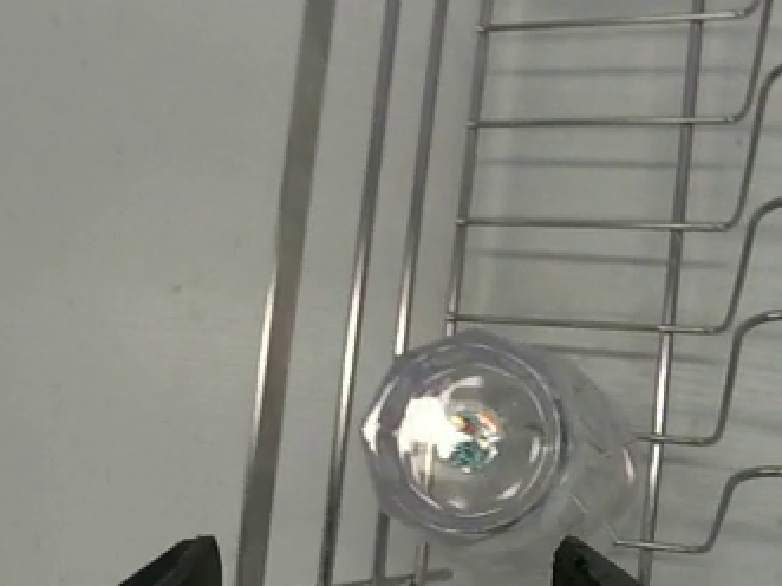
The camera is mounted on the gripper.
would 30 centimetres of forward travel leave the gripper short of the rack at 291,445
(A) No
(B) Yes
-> A
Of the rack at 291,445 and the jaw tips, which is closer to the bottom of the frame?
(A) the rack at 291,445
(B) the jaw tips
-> B
